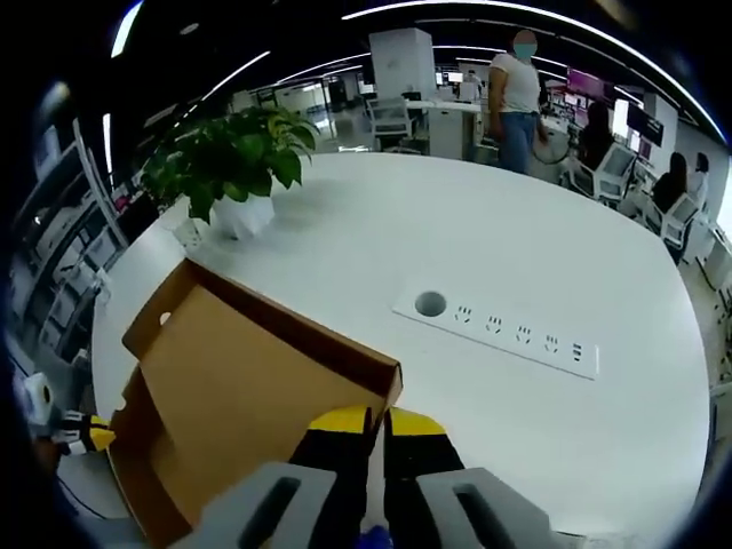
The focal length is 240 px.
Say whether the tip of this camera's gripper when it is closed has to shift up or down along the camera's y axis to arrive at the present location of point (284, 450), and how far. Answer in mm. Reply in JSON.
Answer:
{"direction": "down", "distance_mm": 48}

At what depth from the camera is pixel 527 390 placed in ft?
0.71

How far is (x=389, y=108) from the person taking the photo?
229.6 centimetres

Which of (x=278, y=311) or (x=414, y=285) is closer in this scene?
(x=278, y=311)

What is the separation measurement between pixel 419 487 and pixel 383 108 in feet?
10.64

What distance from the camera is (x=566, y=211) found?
0.44 meters

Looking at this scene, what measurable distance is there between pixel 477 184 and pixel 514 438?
57.0 cm

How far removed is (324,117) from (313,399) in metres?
6.05

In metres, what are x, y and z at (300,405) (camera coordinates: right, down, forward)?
(-0.053, 0.077, 0.149)

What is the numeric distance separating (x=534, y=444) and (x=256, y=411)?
26.4 centimetres

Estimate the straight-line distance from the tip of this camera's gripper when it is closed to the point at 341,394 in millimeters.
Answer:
43

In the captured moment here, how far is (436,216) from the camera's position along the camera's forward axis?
17.79 inches

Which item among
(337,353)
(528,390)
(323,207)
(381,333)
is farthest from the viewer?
(323,207)

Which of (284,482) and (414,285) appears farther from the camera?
(414,285)

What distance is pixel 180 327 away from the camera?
208mm

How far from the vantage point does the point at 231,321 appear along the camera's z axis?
203 mm

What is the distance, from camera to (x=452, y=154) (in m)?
2.41

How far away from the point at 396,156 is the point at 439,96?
4583 millimetres

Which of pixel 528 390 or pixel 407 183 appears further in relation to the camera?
pixel 407 183

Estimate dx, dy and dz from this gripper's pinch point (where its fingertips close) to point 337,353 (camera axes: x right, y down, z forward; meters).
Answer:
(-0.034, -0.019, 0.015)

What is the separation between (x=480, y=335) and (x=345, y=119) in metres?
5.38

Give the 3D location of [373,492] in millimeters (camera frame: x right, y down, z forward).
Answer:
(-3, 189, 174)

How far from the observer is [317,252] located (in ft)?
1.38

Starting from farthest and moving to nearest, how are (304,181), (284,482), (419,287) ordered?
1. (304,181)
2. (419,287)
3. (284,482)

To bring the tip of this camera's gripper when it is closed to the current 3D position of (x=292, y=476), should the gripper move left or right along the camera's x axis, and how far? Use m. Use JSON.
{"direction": "left", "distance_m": 0.035}

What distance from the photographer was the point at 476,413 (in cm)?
21.4

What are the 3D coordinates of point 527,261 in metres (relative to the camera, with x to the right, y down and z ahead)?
(0.252, -0.054, 0.344)
